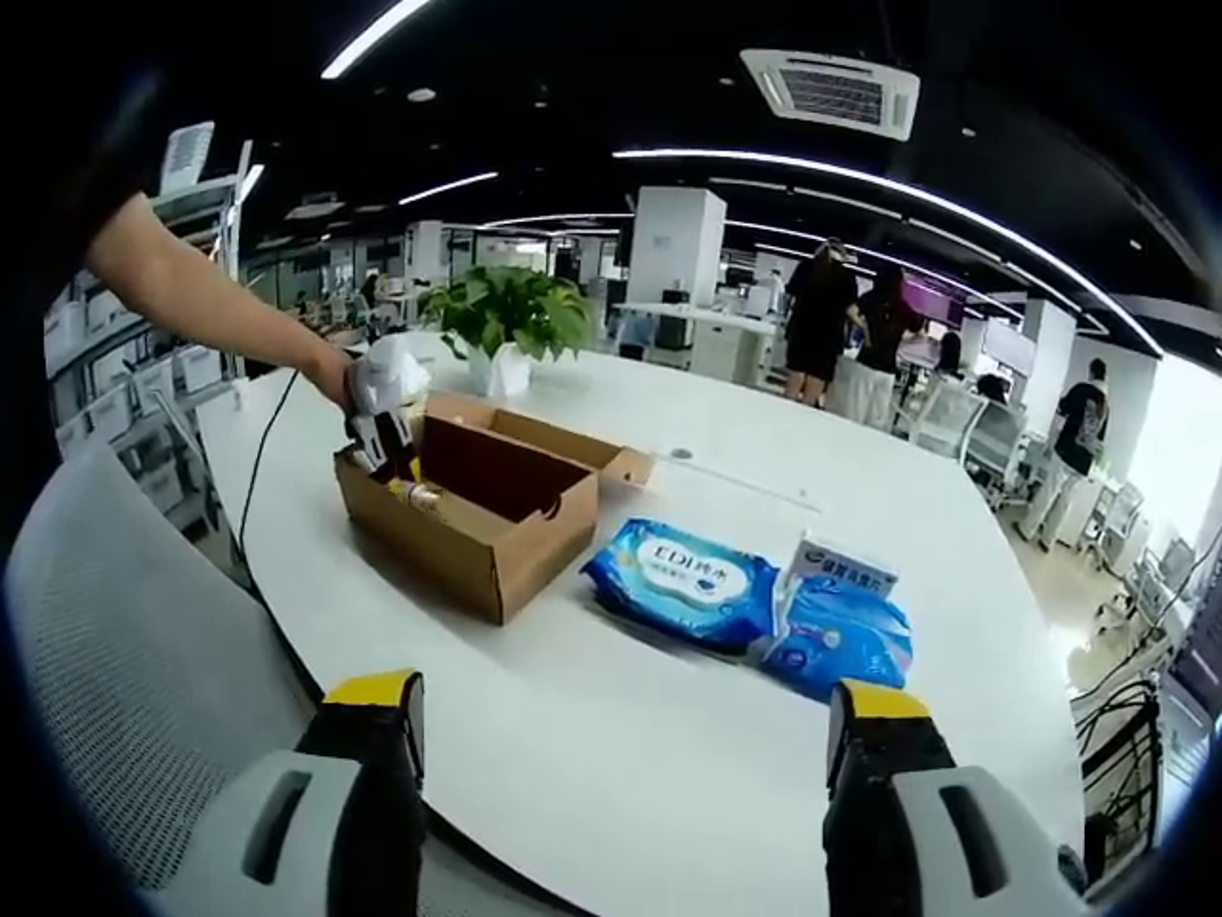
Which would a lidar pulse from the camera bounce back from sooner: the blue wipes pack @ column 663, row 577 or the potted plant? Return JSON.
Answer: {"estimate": "the blue wipes pack"}
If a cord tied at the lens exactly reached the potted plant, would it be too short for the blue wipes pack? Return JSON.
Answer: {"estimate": "no"}
